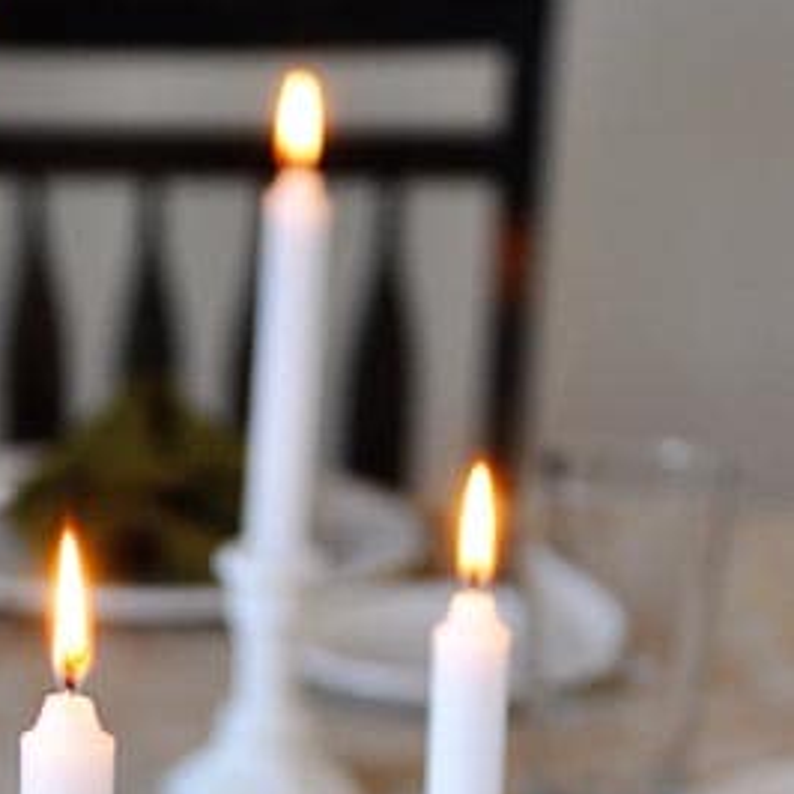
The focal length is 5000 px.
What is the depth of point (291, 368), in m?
1.787
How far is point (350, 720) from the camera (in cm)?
196.5
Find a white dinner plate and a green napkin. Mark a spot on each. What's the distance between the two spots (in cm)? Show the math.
White dinner plate: pixel (338, 535), depth ~ 217.7 cm
Green napkin: pixel (138, 488), depth ~ 208.0 cm
Offset in the image plane ~ 8.9 cm
Depth offset = 217.7 - 208.0 = 9.7 cm
Total distance = sqrt(offset in the image plane**2 + depth offset**2) = sqrt(8.9**2 + 9.7**2) = 13.2 cm
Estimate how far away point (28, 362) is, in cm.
252.0
